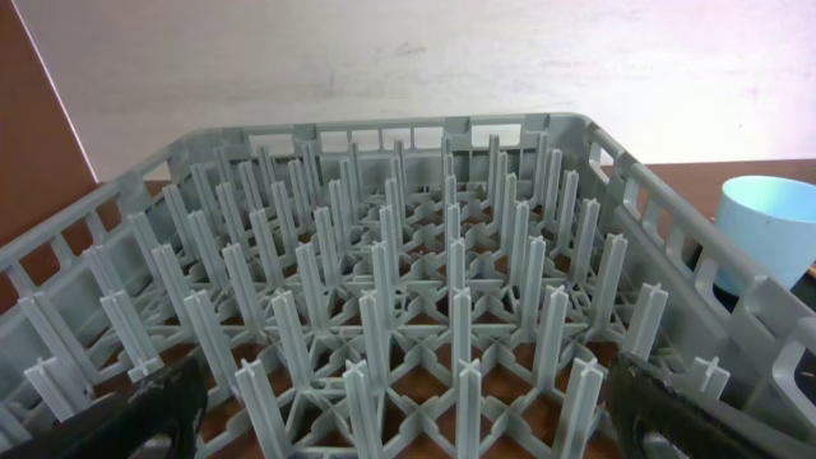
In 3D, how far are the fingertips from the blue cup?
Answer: 34 centimeters
